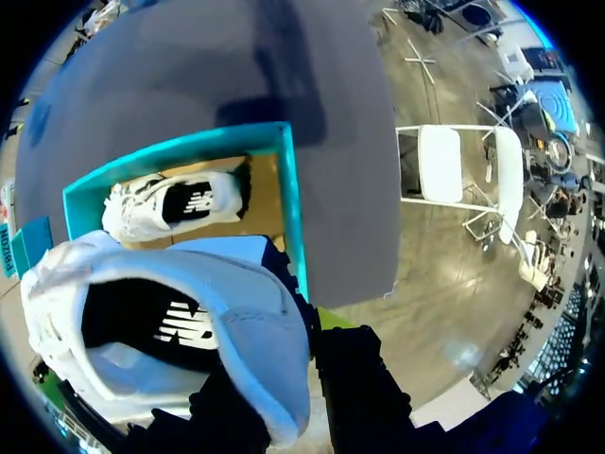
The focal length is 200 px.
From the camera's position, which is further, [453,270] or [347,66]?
[453,270]

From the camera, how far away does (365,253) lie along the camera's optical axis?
0.39 m

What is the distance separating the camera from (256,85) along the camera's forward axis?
0.28 metres

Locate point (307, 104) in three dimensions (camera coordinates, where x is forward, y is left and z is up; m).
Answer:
(0.301, -0.012, 0.224)

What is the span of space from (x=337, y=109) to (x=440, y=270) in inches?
70.12

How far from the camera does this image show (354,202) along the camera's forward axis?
36.0cm

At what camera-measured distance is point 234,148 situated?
0.24 meters

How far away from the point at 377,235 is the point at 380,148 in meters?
0.18

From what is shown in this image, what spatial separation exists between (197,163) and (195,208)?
0.09 metres

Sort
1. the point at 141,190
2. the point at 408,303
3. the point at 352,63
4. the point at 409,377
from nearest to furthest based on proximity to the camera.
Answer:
the point at 141,190 < the point at 352,63 < the point at 408,303 < the point at 409,377

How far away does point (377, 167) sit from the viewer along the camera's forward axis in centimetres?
35.0

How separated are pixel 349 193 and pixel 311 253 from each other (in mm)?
132

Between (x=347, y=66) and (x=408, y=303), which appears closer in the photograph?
(x=347, y=66)

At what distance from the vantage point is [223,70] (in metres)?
0.26

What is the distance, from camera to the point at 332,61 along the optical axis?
283 mm

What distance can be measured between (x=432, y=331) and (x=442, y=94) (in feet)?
7.90

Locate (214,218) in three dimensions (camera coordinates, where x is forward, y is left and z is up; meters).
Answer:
(0.224, 0.104, 0.016)

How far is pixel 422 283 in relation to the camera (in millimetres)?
1458

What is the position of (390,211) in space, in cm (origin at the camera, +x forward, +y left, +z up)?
(37.8, -18.3, 4.1)

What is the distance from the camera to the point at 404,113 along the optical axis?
3.577 ft

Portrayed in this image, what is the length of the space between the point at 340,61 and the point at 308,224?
0.34 metres

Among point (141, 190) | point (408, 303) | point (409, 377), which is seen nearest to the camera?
point (141, 190)

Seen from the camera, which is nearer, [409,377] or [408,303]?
[408,303]
